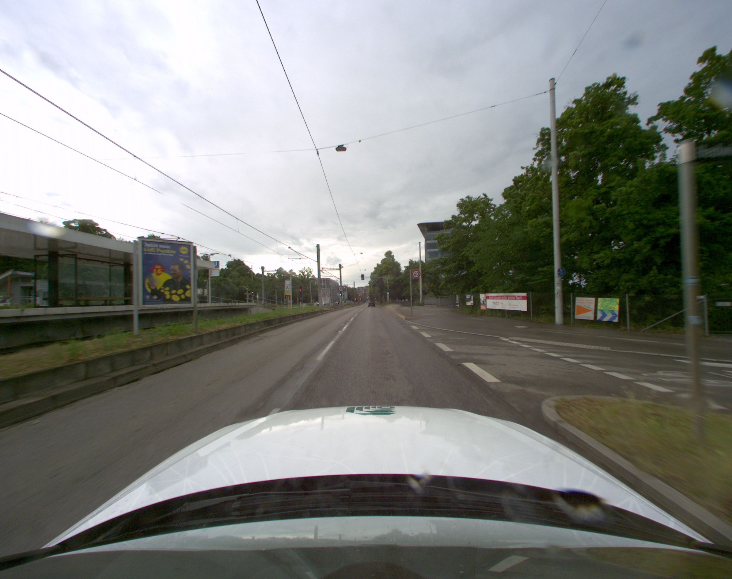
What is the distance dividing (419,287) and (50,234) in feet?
156

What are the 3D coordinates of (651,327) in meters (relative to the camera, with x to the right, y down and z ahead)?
(11.80, 1.58, 12.28)

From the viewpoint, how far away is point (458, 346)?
8896 mm

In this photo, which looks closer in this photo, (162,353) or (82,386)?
(82,386)

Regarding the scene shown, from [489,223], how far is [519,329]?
8160 millimetres

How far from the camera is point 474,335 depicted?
11.6m

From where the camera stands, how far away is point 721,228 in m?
11.1

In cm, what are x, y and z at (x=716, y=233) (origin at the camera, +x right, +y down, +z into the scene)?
(1325, -208, 1124)

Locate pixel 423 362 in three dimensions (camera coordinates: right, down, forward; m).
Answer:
(1.34, 1.66, 6.88)

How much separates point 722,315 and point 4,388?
3909 cm

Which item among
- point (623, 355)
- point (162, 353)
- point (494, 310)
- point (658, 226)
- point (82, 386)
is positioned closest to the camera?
point (82, 386)

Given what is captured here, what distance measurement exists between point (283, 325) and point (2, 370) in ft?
37.1

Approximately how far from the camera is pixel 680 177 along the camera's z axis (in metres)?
2.72

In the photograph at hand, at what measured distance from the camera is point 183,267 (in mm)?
8640

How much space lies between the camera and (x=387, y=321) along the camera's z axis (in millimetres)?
17935

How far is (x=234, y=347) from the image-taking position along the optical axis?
9451mm

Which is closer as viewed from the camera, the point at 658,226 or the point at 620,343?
the point at 620,343

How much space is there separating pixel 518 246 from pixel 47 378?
66.0 ft

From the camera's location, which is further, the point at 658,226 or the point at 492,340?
the point at 658,226

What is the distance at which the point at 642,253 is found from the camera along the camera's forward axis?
12147mm

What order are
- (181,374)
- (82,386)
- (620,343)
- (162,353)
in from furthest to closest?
(620,343), (162,353), (181,374), (82,386)

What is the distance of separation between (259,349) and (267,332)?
421 centimetres

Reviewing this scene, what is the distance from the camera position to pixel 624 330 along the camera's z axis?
1238cm
